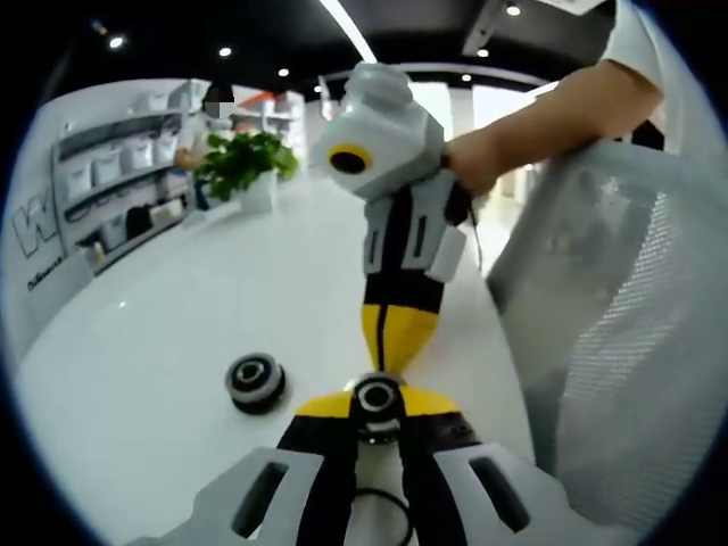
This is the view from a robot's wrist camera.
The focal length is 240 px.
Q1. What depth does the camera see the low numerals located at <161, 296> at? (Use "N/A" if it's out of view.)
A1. N/A

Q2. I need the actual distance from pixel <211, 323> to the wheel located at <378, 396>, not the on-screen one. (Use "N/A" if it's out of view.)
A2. About 7.9 inches apart.

